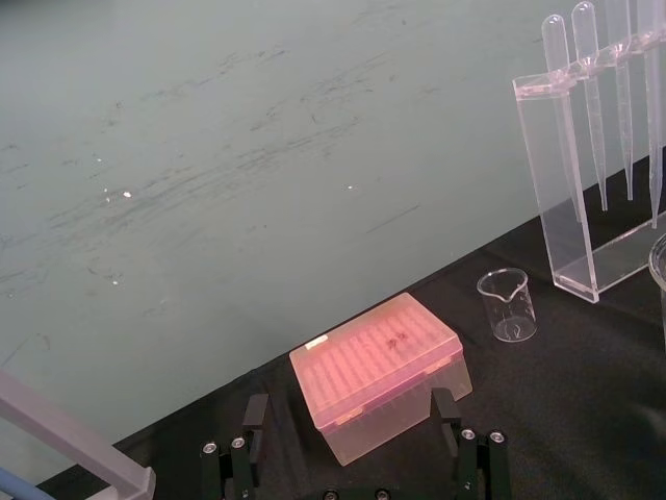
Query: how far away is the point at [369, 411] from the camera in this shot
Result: Approximately 28.3 cm
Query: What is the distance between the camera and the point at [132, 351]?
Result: Approximately 63.7 cm
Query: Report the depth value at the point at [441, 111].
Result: Approximately 67.3 cm
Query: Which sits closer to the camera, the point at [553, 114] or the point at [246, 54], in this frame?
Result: The point at [553, 114]
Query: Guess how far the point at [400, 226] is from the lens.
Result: Approximately 71.1 cm
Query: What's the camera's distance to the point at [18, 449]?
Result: Approximately 63.6 cm
